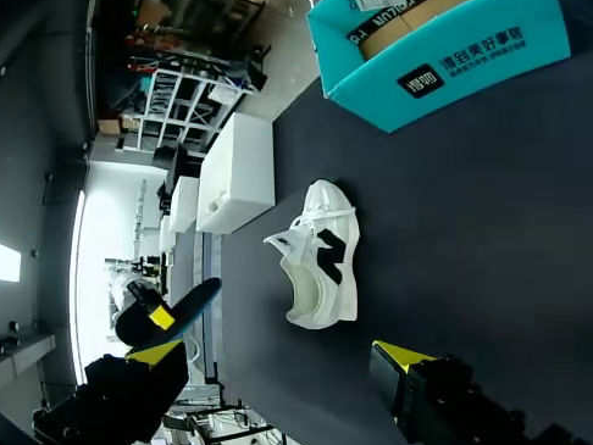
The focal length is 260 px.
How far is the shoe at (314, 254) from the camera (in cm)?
47.6
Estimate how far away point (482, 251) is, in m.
0.260
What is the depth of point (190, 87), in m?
3.419
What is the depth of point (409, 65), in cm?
23.1
